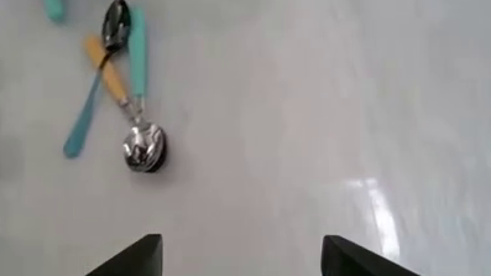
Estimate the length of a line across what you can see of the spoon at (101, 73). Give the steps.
Actual size ≈ 16.9 cm
Edge pixels: (76, 156), (124, 1)
Size in pixels = √((124 - 76)² + (156 - 1)²) = 162 px
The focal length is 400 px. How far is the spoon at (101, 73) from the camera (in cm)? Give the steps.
Depth = focal length × actual size / size in pixels = 400 × 16.9 / 162 = 41.7 cm
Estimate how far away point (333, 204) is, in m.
0.342
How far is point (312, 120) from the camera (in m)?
0.367
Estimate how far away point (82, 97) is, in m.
0.425
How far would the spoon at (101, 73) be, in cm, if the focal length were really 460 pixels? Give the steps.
Depth = focal length × actual size / size in pixels = 460 × 16.9 / 162 = 48.0 cm
